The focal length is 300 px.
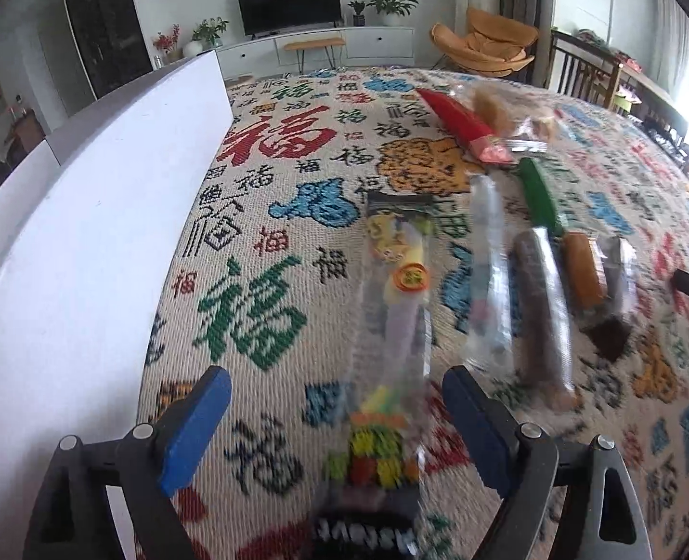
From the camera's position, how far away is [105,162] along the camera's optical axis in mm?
108

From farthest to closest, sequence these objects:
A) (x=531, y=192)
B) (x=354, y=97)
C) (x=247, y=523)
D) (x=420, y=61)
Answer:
(x=420, y=61) → (x=354, y=97) → (x=531, y=192) → (x=247, y=523)

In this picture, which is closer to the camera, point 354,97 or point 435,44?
point 354,97

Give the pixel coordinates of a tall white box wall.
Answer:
(66, 246)

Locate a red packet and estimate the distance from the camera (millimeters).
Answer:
[463,124], 228 millimeters

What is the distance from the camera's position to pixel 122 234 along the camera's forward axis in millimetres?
128

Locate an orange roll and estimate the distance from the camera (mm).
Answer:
[584,271], 134 mm

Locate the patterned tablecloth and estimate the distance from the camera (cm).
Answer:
(283, 208), 20.0 cm

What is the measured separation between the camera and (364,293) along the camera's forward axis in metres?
0.153

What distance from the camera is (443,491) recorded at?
9.4 centimetres

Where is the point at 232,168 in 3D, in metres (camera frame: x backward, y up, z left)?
(-0.239, 0.100, 0.099)

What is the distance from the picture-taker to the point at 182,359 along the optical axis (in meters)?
0.136

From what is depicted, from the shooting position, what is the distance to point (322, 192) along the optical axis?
20.7 cm

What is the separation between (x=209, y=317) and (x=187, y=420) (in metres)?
0.085

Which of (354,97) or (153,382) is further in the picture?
(354,97)

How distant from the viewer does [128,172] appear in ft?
0.425

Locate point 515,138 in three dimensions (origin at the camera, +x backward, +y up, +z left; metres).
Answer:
(-0.212, 0.126, -0.153)

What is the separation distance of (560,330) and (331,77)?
464 millimetres

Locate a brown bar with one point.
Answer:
[540,314]

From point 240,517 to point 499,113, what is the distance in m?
0.332

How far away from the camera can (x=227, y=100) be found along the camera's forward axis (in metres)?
0.283

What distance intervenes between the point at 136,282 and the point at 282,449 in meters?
0.120

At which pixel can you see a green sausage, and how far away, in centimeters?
(540, 193), 17.3 centimeters
